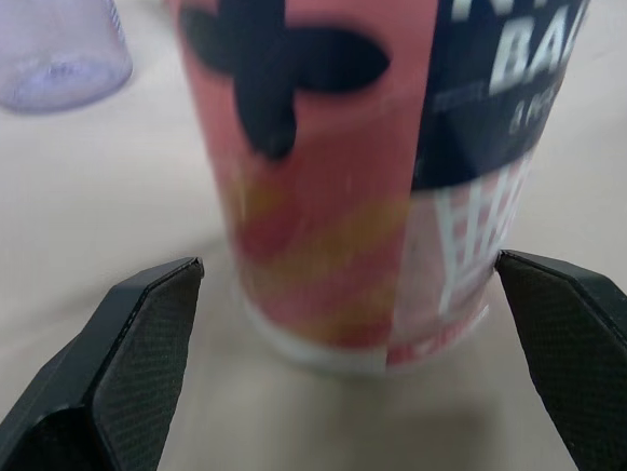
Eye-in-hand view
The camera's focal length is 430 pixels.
- the tube at pixel [346, 169] distance from lens: 6.1 cm.
- farther item, the spot at pixel [468, 200] vs the spot at pixel [85, 108]: The spot at pixel [85, 108].
- camera-to-spot at pixel [130, 341] distance: 6.5 cm.
- distance from camera to the spot at pixel [411, 169]: 6.0 cm.
- front-most of the spot at pixel [316, 219], the spot at pixel [462, 367]: The spot at pixel [316, 219].
- depth reading for the spot at pixel [206, 363]: 9.8 cm.
- the spot at pixel [316, 219] / the tube at pixel [346, 169] distance: 1.1 cm.
- the spot at pixel [468, 200]–the spot at pixel [85, 108] distance: 18.9 cm.
